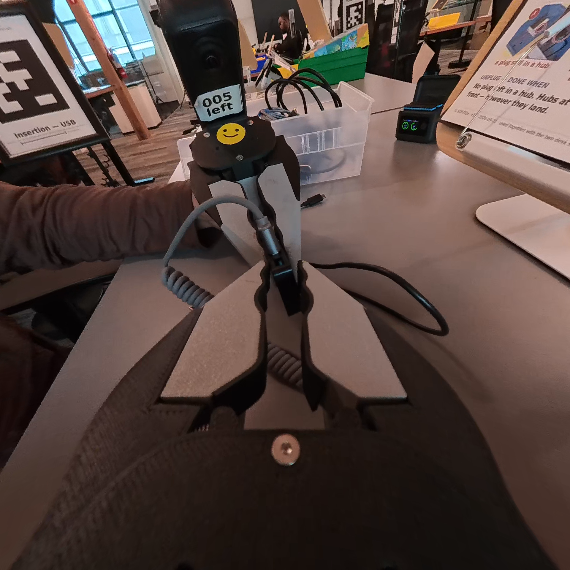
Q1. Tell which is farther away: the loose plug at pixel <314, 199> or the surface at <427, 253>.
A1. the loose plug at pixel <314, 199>

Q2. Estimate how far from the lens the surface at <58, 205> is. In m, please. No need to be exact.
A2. 0.30 m

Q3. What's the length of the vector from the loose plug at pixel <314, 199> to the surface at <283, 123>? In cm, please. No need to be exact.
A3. 11 cm

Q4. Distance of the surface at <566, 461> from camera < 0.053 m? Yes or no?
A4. no

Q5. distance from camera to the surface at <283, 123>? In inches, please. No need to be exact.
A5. 13 in

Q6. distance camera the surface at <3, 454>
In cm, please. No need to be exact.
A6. 24 cm

